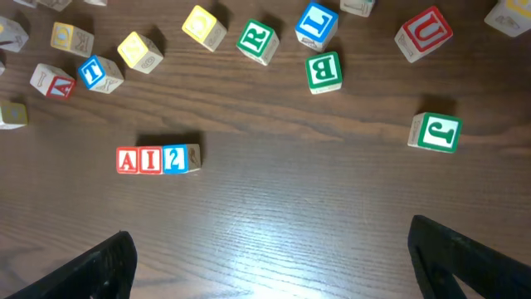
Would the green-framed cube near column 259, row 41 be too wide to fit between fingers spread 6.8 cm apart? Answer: No.
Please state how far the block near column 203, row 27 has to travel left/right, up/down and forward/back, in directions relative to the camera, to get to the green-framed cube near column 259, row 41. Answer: 5.7 cm to the right, then 2.0 cm down, then 1.3 cm back.
